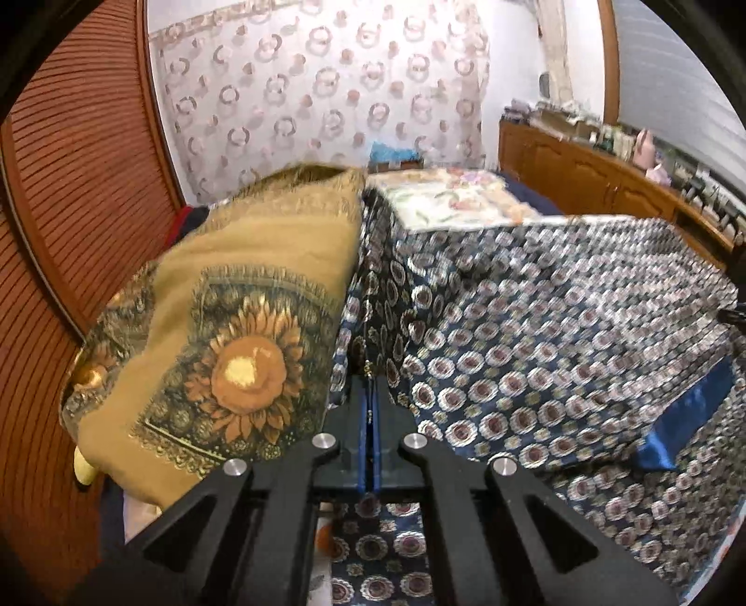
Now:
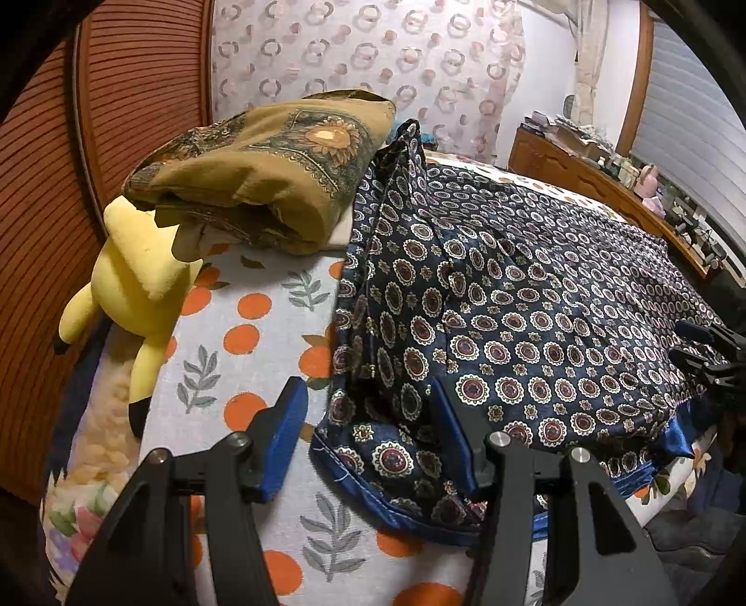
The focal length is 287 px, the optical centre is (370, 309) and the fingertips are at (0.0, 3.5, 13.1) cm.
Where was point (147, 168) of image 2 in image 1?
[71, 400]
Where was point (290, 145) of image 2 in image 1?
[192, 428]
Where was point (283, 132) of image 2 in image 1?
[183, 363]
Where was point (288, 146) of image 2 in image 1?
[189, 432]
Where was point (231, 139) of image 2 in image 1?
[147, 326]
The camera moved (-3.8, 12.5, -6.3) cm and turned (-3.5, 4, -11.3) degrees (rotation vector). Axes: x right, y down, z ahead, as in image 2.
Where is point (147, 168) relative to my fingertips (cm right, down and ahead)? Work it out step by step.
Same point in image 1: (71, 400)
Lens distortion: too large to triangulate
Depth by eye ≈ 15.0 cm
Right of the camera ≈ -17.2 cm
Down from the camera ≈ -10.9 cm
From the fingertips = (right, down, depth) - fingertips = (-17.2, -10.9, 15.0) - (0.0, 3.5, 13.1) = (-17.2, -14.4, 1.9) cm
Would the fingertips close on that exact spot? no
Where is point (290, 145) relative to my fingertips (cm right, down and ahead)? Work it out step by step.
Same point in image 1: (192, 428)
Lens distortion: too large to triangulate
Depth by eye ≈ 15.2 cm
Right of the camera ≈ -4.9 cm
Down from the camera ≈ -10.1 cm
From the fingertips = (right, down, depth) - fingertips = (-4.9, -10.1, 15.2) - (0.0, 3.5, 13.1) = (-4.9, -13.6, 2.1) cm
Would the fingertips close on that exact spot? no
